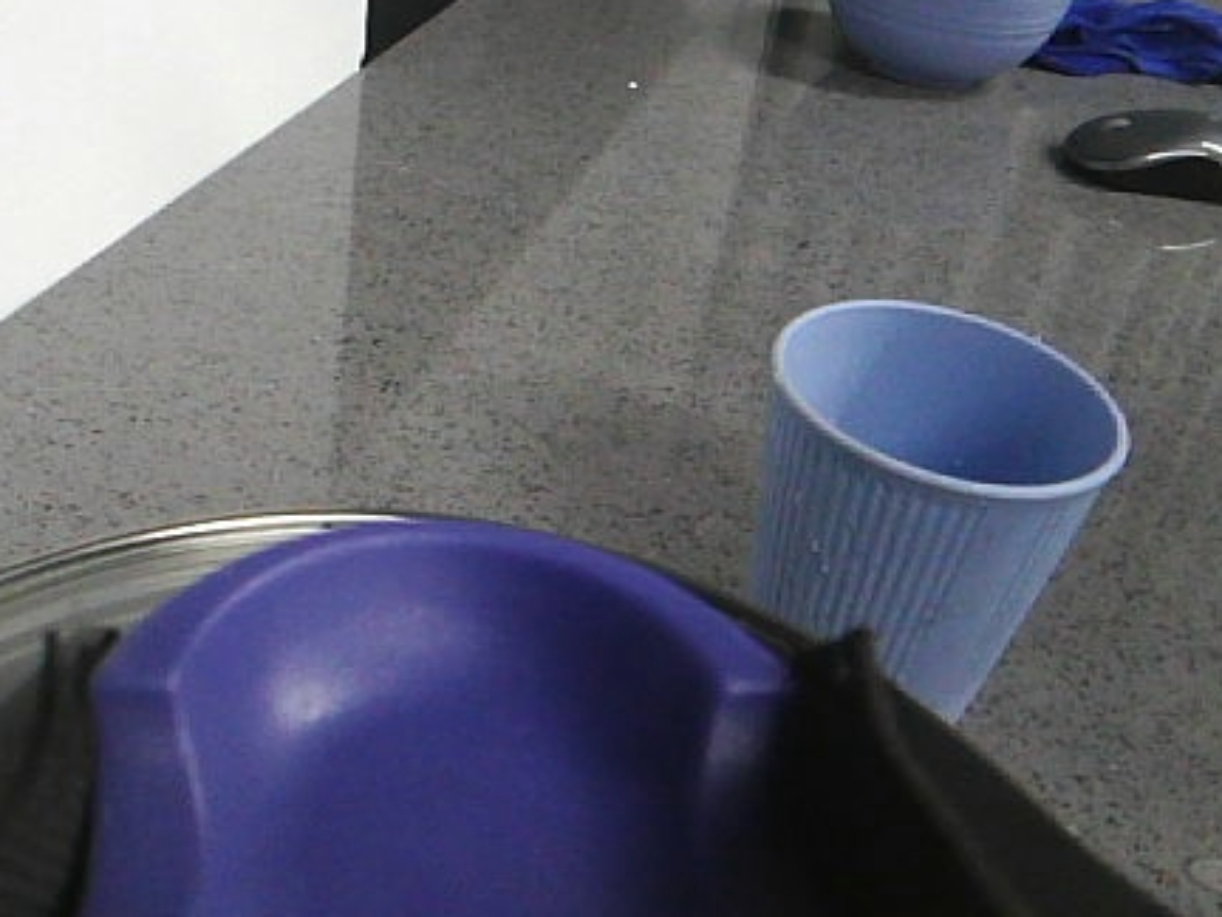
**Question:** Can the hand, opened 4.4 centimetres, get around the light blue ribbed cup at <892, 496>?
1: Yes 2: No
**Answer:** 2

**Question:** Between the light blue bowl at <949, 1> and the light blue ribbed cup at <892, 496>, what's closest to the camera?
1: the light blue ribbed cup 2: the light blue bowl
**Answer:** 1

